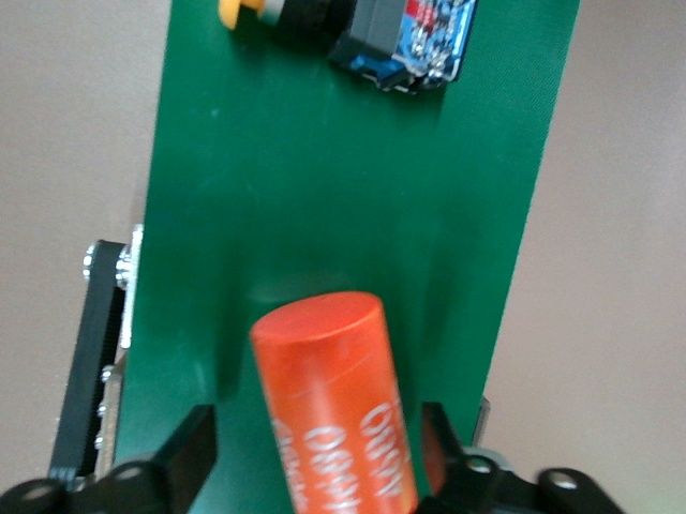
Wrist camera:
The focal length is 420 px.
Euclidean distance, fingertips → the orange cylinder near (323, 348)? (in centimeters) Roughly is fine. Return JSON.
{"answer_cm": 5}

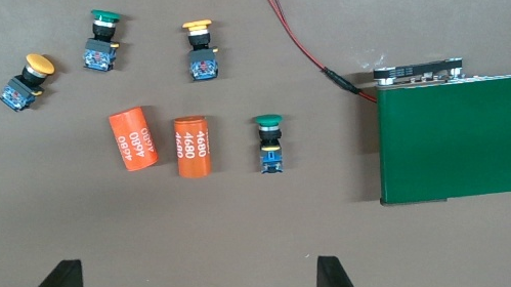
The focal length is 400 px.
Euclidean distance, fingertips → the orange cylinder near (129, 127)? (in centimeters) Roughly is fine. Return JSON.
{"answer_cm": 39}

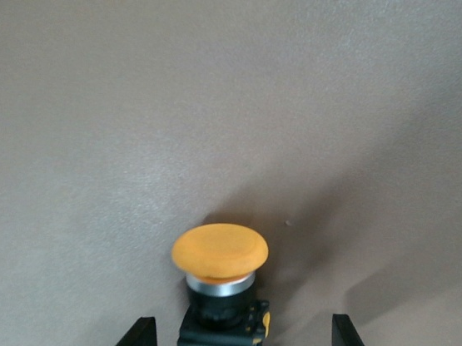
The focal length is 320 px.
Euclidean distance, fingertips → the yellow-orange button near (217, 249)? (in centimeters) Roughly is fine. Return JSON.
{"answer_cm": 6}

